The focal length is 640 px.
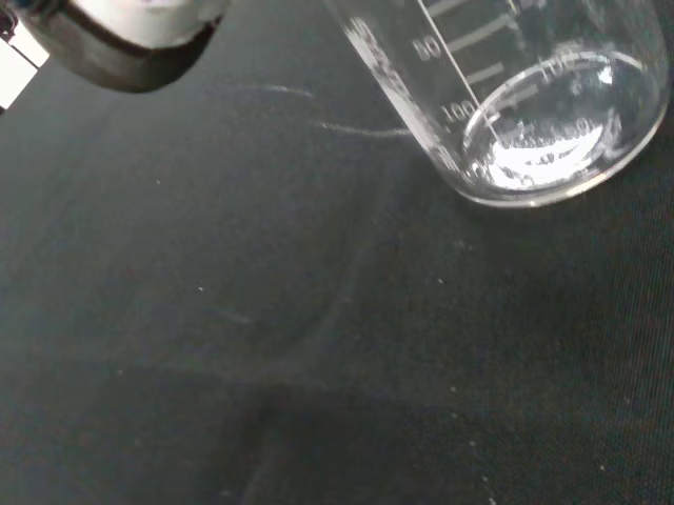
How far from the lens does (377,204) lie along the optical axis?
0.20 meters

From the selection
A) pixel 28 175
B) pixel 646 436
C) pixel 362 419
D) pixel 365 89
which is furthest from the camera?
pixel 28 175

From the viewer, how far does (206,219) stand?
0.857 ft

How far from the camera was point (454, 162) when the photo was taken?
16.8 cm

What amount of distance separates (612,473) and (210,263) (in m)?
0.16

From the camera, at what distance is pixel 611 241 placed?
149 millimetres

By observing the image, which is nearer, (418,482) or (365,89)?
(418,482)

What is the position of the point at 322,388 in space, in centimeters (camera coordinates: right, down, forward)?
(-0.5, 3.7, 17.3)

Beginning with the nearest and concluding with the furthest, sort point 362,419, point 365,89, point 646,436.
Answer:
point 646,436 < point 362,419 < point 365,89

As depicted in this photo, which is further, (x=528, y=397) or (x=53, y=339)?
(x=53, y=339)

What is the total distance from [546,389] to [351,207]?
0.313 ft

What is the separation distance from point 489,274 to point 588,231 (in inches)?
1.00

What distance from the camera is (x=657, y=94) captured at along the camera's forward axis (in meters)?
0.15

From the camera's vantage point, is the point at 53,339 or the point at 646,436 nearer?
the point at 646,436

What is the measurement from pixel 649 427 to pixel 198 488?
0.382 feet

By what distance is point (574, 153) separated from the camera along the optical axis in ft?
0.51

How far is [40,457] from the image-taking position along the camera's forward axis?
23.0cm

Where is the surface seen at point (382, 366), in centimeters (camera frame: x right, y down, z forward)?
(1.1, 2.9, 16.6)

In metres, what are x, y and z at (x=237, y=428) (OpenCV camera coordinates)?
(-0.029, 0.050, 0.183)

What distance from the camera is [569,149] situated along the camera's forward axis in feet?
0.51

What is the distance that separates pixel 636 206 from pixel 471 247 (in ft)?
0.13

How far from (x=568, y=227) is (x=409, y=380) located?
54mm

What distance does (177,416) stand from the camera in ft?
0.66
